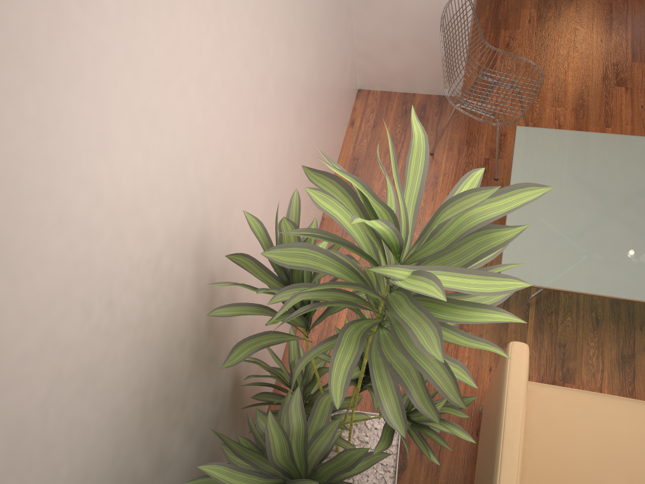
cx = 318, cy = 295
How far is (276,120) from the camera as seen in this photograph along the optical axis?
2.37m

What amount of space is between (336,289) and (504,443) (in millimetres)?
974

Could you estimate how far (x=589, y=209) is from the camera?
8.55 ft

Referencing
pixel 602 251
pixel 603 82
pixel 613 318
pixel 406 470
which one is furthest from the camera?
pixel 603 82

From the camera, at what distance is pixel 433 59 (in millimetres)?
3576

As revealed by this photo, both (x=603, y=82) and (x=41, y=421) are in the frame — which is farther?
(x=603, y=82)

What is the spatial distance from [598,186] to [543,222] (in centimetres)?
34

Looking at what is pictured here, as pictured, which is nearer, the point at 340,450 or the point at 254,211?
the point at 254,211

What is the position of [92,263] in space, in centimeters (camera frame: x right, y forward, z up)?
(-53, 129, 8)

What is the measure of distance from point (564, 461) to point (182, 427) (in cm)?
151

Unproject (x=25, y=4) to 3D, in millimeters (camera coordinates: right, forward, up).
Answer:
(-523, 994, 521)

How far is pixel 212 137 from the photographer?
71.0 inches

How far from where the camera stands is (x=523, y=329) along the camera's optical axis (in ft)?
9.72

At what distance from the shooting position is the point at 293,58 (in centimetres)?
247

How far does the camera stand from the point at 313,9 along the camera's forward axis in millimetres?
2651

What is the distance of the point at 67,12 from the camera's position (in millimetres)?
1096

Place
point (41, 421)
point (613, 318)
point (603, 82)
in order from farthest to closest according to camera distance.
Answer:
point (603, 82), point (613, 318), point (41, 421)

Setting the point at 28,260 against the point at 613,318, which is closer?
the point at 28,260

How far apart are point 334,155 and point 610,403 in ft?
6.96

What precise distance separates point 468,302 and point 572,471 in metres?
1.43

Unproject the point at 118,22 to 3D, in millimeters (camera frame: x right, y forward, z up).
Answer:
(-451, 1252, 616)

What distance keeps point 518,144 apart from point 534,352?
1076 millimetres

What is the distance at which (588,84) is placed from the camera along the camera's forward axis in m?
3.70
